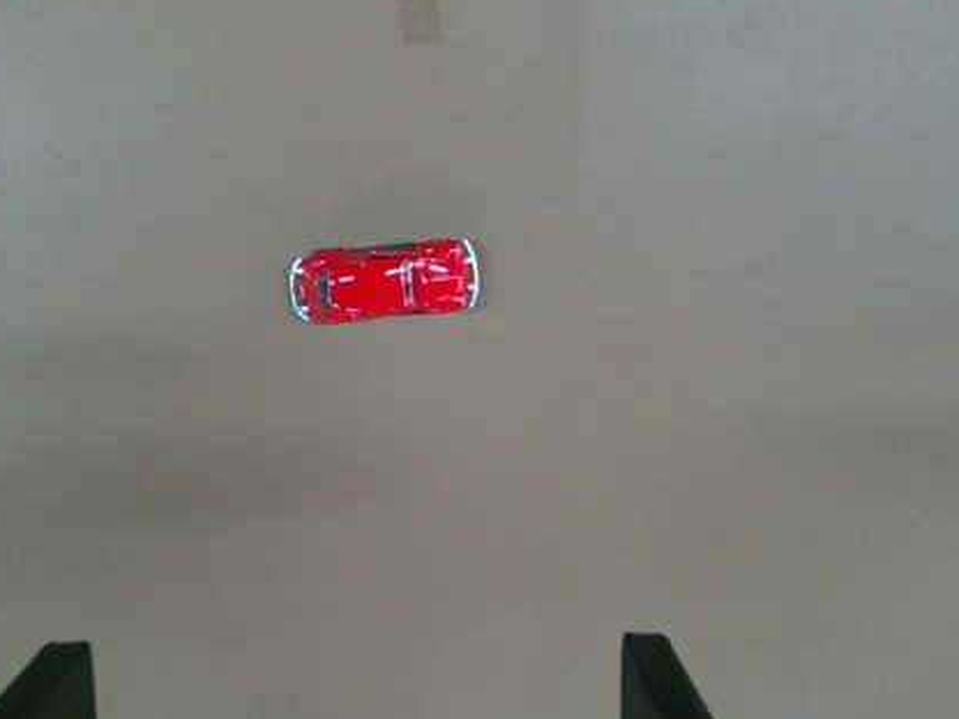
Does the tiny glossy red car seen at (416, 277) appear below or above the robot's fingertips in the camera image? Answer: above
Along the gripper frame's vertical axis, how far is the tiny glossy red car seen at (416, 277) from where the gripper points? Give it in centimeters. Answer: up 5
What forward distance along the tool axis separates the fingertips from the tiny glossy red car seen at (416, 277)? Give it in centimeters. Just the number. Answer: 39
